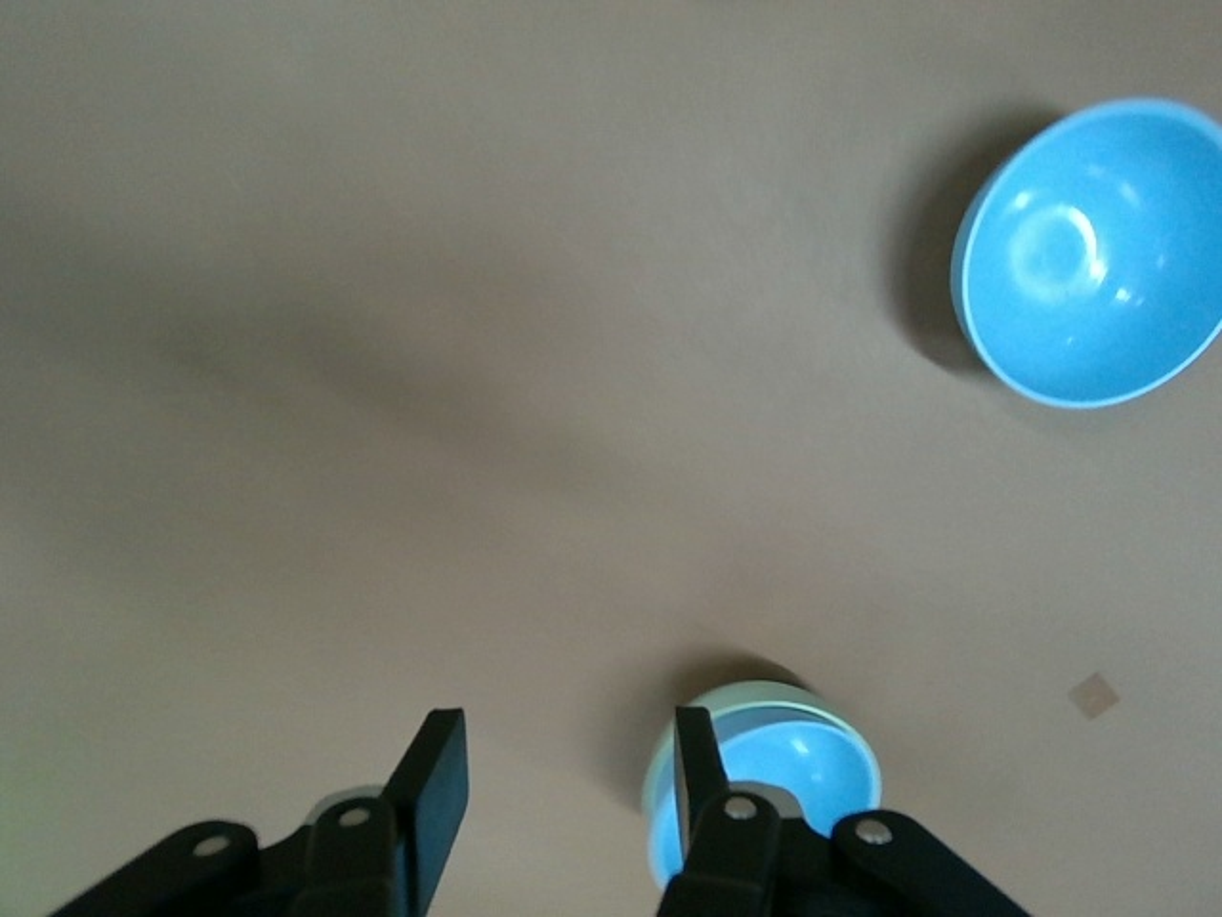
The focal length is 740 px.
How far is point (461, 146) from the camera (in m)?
0.37
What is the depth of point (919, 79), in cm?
36.0
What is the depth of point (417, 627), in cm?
45.1
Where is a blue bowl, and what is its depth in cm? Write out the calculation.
Location: (1089, 247)
Edges: (1086, 109), (1086, 407)
Size in the image = 407 - 109 = 298 px
True size ≈ 13.9 cm
Distance = focal length * true size / size in the image = 740 * 13.9 / 298 = 34.5 cm
